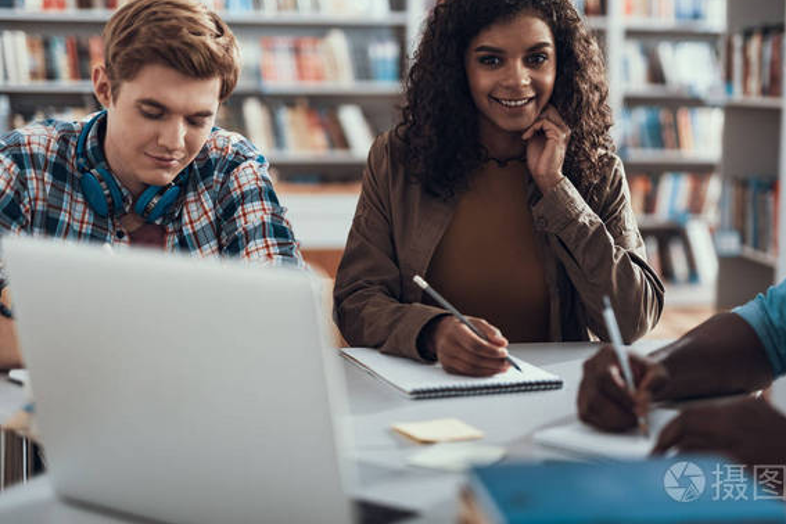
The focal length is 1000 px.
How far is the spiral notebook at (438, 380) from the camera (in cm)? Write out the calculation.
Endpoints: (349, 360), (559, 376)
Actual size ≈ 28.7 cm
Apparent size = sqrt((559 - 349)^2 + (376 - 360)^2) = 211 px
Depth = focal length * actual size / apparent size = 1000 * 28.7 / 211 = 136.0 cm
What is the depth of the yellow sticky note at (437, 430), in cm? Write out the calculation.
Endpoints: (391, 426), (483, 436)
Actual size ≈ 10.6 cm
Apparent size = sqrt((483 - 391)^2 + (436 - 426)^2) = 93 px
Depth = focal length * actual size / apparent size = 1000 * 10.6 / 93 = 114.0 cm
